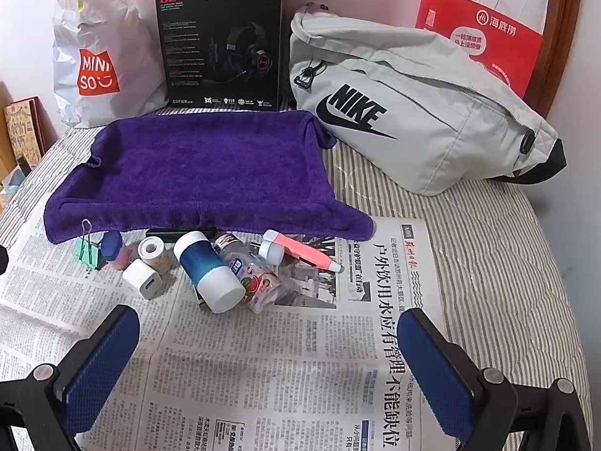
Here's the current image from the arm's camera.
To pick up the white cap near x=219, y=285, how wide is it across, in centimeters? 3.4 cm
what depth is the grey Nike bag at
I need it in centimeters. 34.4 cm
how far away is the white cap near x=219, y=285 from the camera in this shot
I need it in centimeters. 25.1 cm
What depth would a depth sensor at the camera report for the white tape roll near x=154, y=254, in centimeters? 28.8 cm
